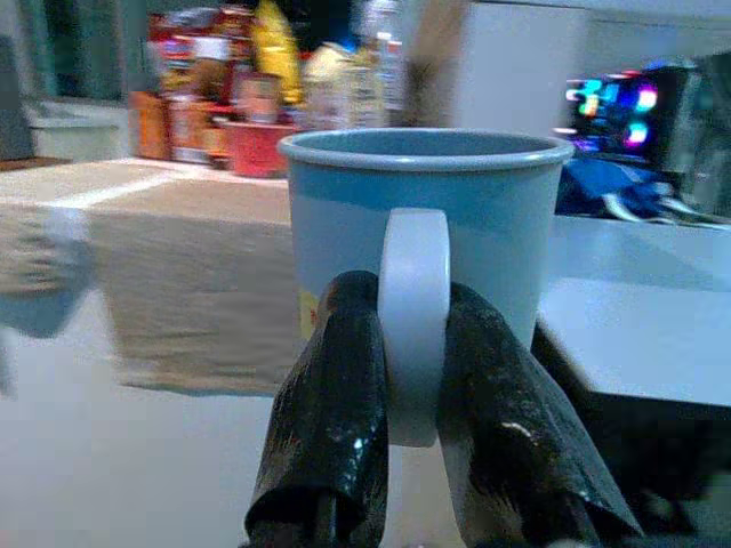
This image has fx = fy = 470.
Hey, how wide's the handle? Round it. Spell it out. One centimetre
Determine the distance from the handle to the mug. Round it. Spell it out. Two centimetres
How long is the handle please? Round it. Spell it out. Five centimetres
